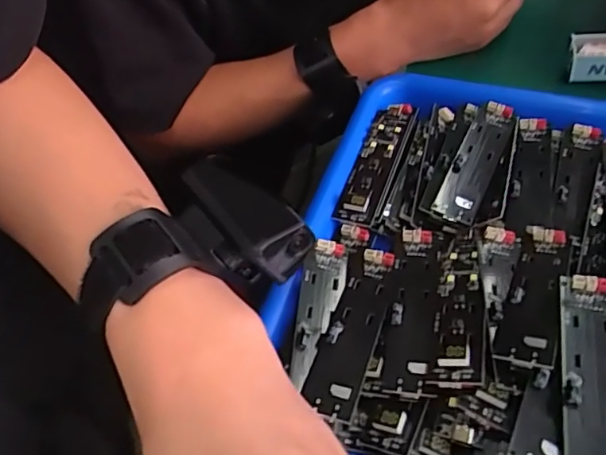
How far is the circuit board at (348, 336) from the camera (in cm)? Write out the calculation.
Edge pixels: (379, 250), (322, 415)
True size ≈ 8.4 cm
Apparent size = √((379 − 322)² + (415 − 250)²) = 175 px
Focal length ≈ 560 px
Distance from the camera = focal length × true size / apparent size = 560 × 8.4 / 175 = 26.9 cm
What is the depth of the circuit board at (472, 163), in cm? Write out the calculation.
Edge pixels: (501, 103), (448, 222)
True size ≈ 7.7 cm
Apparent size = √((501 − 448)² + (222 − 103)²) = 130 px
Distance from the camera = focal length × true size / apparent size = 560 × 7.7 / 130 = 33.2 cm
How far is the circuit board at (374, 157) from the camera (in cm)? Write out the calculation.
Edge pixels: (404, 103), (352, 223)
True size ≈ 7.9 cm
Apparent size = √((404 − 352)² + (223 − 103)²) = 131 px
Distance from the camera = focal length × true size / apparent size = 560 × 7.9 / 131 = 33.8 cm
